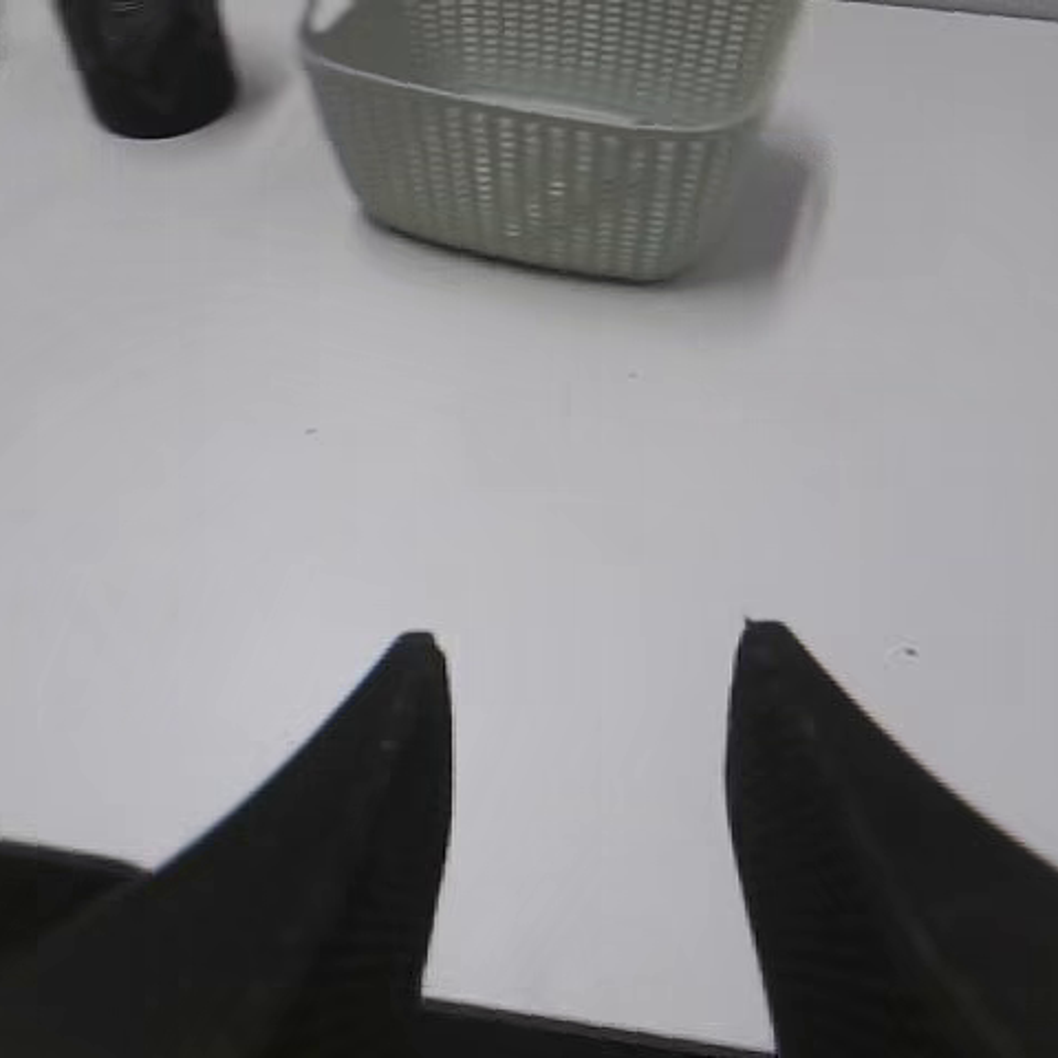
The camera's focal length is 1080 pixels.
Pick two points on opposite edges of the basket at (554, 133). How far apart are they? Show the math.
Actual size: about 18.1 cm
Opposite edges: (331, 139), (750, 139)
Size in pixels = 750 - 331 = 419 px
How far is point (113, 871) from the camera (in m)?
0.335
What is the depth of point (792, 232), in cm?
51.7
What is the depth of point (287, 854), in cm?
7.6
